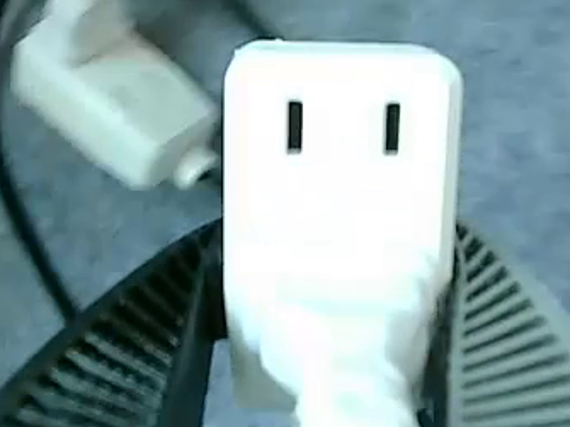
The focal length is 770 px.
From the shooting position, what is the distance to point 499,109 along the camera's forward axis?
0.612ft

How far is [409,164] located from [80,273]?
0.16 m

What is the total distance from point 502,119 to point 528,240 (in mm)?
31

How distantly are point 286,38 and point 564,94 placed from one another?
7.1 centimetres

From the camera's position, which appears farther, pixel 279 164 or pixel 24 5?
pixel 24 5

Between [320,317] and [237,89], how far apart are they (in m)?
0.03

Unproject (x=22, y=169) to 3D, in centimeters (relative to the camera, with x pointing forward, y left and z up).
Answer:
(24.3, 8.2, 1.4)

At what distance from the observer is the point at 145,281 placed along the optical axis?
0.11m

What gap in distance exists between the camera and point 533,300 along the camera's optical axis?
0.344ft

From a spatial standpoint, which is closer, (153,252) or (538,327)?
(538,327)

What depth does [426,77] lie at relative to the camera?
10.3cm

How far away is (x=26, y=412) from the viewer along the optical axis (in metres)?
0.09

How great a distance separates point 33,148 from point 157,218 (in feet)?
0.15

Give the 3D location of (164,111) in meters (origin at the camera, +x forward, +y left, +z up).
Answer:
(0.192, 0.030, 0.026)

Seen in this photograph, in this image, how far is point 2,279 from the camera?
0.26 meters

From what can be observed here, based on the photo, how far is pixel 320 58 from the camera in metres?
0.10

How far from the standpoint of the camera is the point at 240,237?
11.2 cm

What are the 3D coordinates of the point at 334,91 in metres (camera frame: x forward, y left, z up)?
(0.106, -0.007, 0.017)

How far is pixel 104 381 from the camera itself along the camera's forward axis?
3.69 inches
